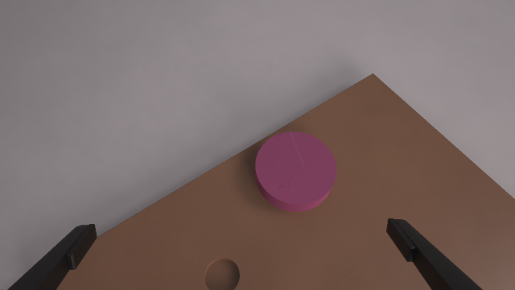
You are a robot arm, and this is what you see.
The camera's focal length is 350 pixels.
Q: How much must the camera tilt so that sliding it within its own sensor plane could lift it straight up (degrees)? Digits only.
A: 60
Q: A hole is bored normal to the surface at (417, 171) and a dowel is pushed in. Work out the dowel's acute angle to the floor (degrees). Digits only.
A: 90
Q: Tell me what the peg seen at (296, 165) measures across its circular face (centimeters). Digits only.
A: 4
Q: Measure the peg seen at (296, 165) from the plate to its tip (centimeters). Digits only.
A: 1
